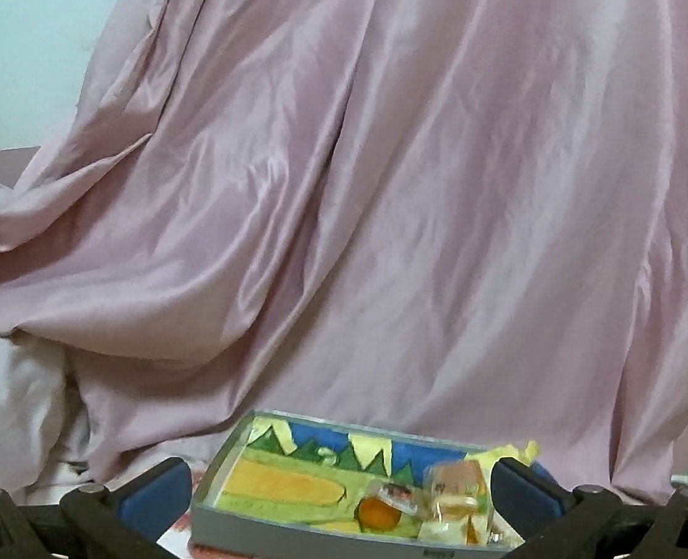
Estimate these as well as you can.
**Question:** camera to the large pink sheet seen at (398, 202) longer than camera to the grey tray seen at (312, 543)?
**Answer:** Yep

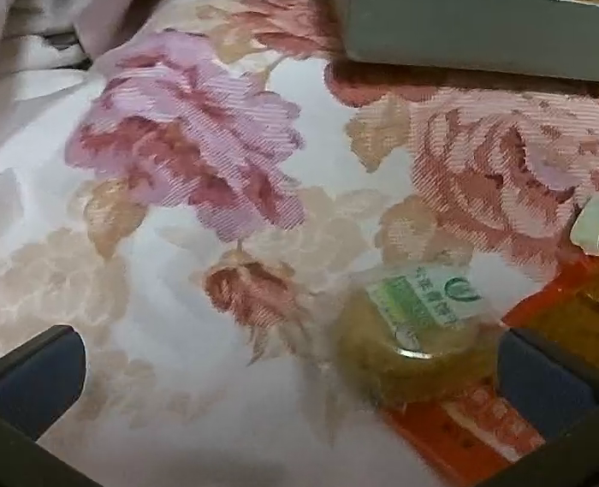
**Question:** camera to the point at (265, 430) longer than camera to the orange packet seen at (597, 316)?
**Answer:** Nope

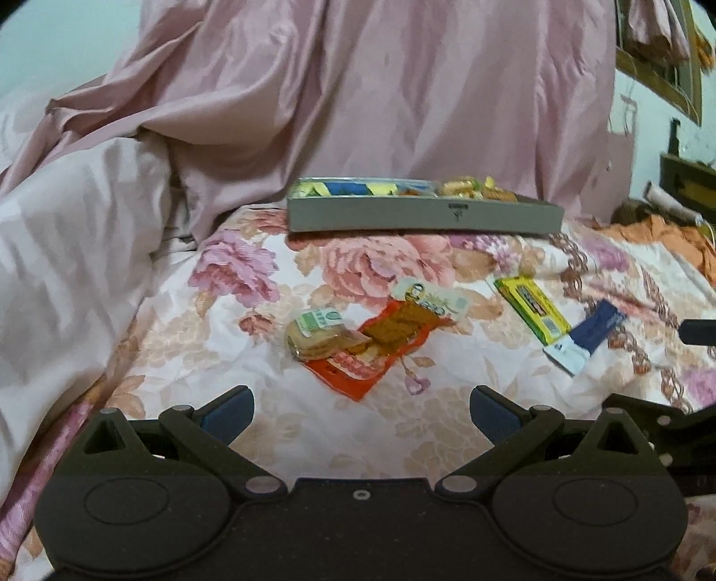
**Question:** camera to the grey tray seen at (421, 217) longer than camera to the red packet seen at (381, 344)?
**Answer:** Yep

